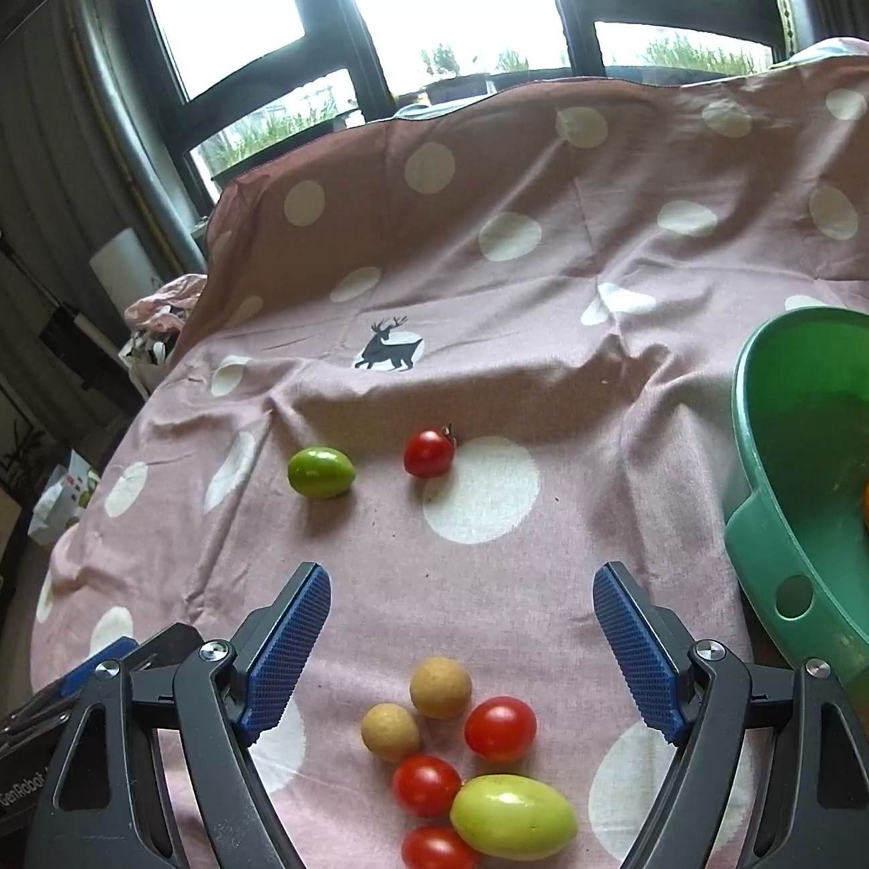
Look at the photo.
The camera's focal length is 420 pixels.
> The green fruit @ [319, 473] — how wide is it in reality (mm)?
roughly 32 mm
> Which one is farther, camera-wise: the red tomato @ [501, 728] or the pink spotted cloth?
The pink spotted cloth is more distant.
